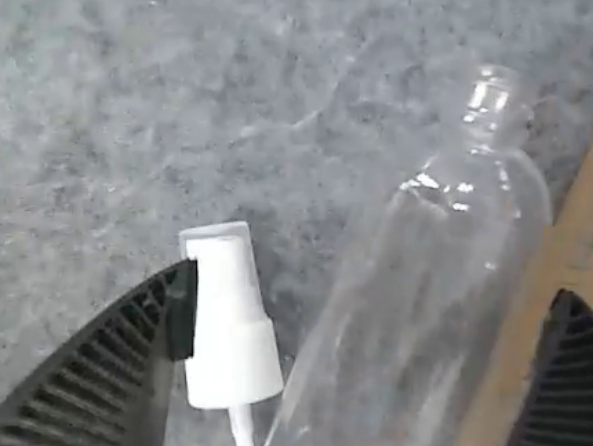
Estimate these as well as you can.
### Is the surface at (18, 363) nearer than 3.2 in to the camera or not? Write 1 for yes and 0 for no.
0

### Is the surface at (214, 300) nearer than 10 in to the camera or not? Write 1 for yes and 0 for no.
1

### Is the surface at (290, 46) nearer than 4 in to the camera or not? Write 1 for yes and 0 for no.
0

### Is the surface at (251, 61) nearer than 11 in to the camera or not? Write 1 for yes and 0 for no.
1

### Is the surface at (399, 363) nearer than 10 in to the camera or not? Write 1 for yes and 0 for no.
1

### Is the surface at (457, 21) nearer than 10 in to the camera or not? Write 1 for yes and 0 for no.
1

